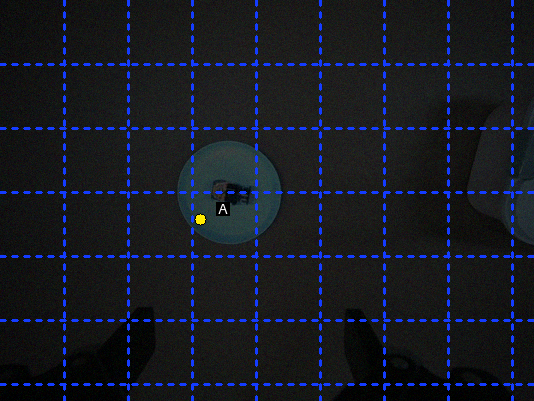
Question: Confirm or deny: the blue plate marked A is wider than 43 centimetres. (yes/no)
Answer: No

